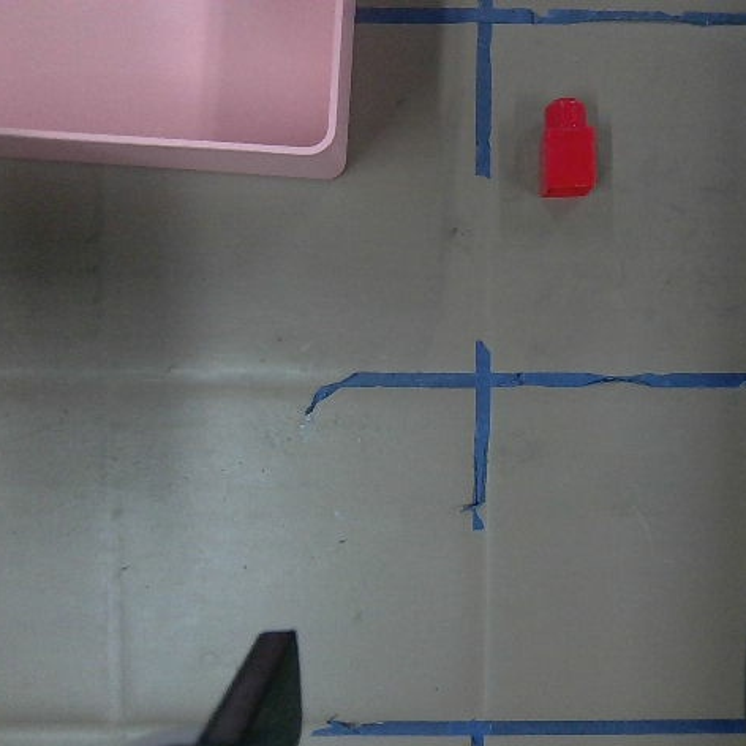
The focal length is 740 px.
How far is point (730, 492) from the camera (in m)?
0.501
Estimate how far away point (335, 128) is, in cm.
38.7
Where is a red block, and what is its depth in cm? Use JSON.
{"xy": [568, 138], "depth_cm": 45.8}
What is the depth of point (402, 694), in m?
0.503
